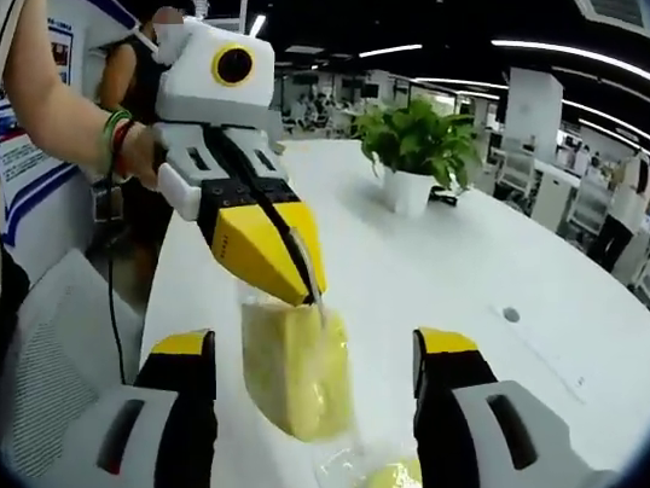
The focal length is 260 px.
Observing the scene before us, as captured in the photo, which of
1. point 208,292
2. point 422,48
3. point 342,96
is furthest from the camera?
point 342,96

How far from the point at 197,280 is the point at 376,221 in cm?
46.4

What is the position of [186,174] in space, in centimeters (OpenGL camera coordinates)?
(-6.5, 3.2, -10.5)

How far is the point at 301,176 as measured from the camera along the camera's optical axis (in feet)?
3.196

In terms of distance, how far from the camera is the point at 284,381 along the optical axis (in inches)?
3.83

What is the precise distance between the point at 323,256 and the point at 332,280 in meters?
0.088

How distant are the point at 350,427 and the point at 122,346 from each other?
1.054 feet

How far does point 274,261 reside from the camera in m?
0.097

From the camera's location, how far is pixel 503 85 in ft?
11.502

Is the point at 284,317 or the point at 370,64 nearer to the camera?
the point at 284,317

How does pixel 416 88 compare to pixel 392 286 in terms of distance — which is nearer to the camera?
pixel 392 286

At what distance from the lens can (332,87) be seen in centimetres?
520.4

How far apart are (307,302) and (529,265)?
678 millimetres

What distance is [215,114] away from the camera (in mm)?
136

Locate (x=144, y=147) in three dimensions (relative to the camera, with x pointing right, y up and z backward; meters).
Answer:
(-0.137, 0.070, -0.149)

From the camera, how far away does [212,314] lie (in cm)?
36.6

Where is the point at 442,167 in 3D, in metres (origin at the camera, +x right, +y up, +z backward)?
(0.296, 0.185, -0.569)

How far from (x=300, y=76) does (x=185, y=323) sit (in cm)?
619.4

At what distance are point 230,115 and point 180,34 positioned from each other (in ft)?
0.234

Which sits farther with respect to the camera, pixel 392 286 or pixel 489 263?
pixel 489 263

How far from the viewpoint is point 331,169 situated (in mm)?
1083

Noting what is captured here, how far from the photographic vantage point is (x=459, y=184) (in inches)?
25.30

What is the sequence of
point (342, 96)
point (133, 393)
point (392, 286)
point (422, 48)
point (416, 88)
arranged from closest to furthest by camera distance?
point (133, 393)
point (392, 286)
point (422, 48)
point (416, 88)
point (342, 96)
